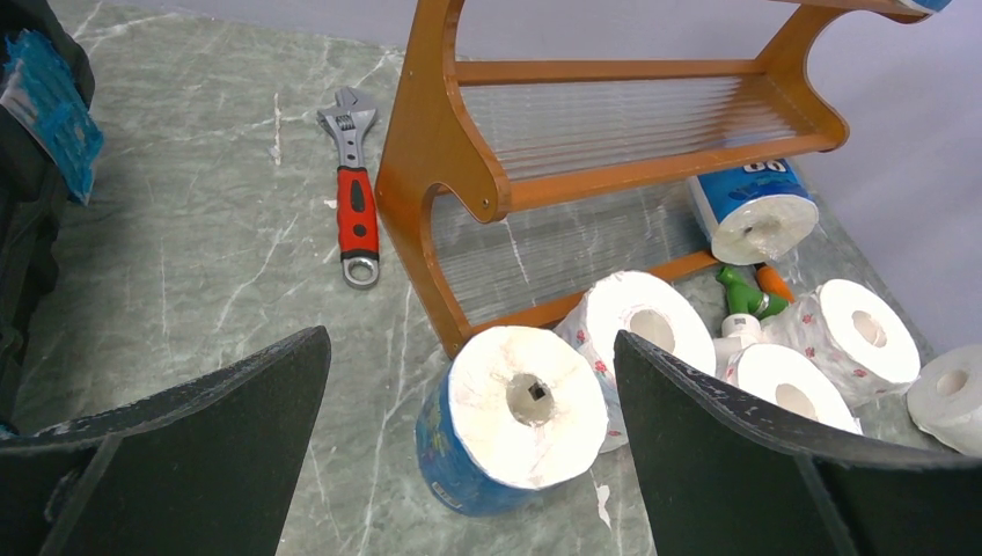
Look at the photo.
If a right-to-left scan line sweeps across the photo, does it pass the gripper after or before the plain white roll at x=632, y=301?
A: after
B: before
Answer: A: after
To come at the plain white roll from its side facing away from the gripper, should you approach it from its left or right, in the camera's view?
A: left
B: right
Answer: B: right
